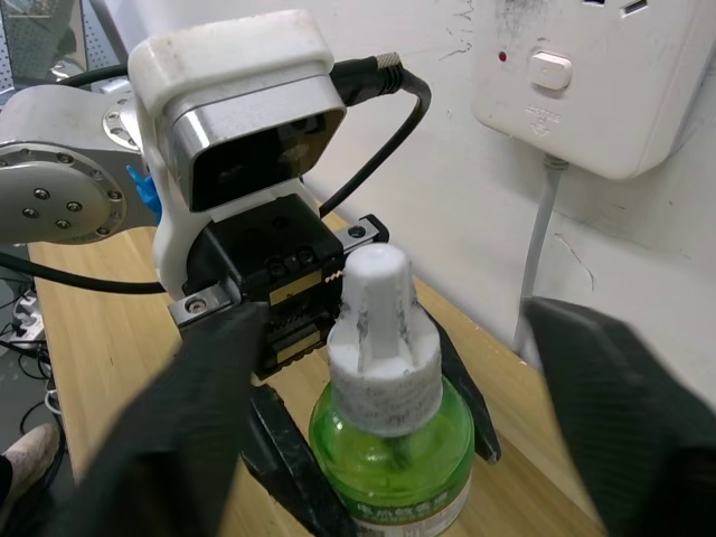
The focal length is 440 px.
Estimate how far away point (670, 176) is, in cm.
17.8
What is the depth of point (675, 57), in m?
0.135
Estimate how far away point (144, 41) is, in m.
0.090
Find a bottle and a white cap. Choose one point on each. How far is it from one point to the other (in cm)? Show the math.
Bottle: pixel (392, 431), depth: about 10.4 cm
White cap: pixel (384, 341), depth: about 9.7 cm
Gap in the image plane: about 2.3 cm
Depth gap = 10.4 - 9.7 = 0.7 cm
Distance = sqrt(gap in the image plane^2 + depth gap^2) = sqrt(2.3^2 + 0.7^2) = 2.4 cm
